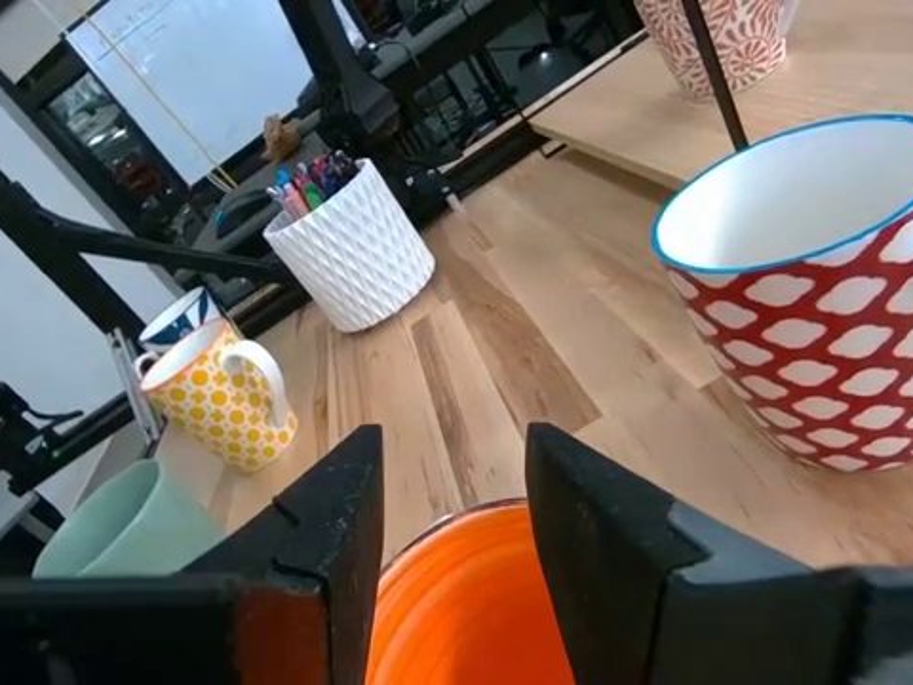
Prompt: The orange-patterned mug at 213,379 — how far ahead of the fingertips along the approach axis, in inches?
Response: About 12.5 in, forward only.

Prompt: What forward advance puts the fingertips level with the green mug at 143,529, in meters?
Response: Around 0.165 m to go.

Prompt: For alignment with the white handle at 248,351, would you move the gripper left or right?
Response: Left, that's it.

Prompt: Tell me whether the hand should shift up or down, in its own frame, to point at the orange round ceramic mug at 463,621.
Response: For pointing at the orange round ceramic mug at 463,621, the required vertical shift in the tool frame is down.

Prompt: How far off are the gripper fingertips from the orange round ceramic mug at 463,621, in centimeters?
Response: The orange round ceramic mug at 463,621 is 9.4 cm away.

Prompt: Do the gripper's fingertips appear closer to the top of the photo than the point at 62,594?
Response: Yes.

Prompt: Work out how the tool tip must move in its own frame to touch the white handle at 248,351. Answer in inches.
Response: The TCP reaches the white handle at 248,351 after a tool-frame translation of 4.9 in left, 4.2 in down and 12.9 in forward.

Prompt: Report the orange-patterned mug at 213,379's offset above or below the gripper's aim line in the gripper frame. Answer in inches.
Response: The up/down offset of the orange-patterned mug at 213,379 from the tool axis, in the gripper's frame, is 4.9 in down.

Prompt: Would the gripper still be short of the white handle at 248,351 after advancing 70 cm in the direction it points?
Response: No.

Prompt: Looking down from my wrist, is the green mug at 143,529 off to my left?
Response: Yes.

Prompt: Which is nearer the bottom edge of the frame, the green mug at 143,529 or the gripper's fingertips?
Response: The green mug at 143,529 is nearer the bottom of the frame than the gripper's fingertips.

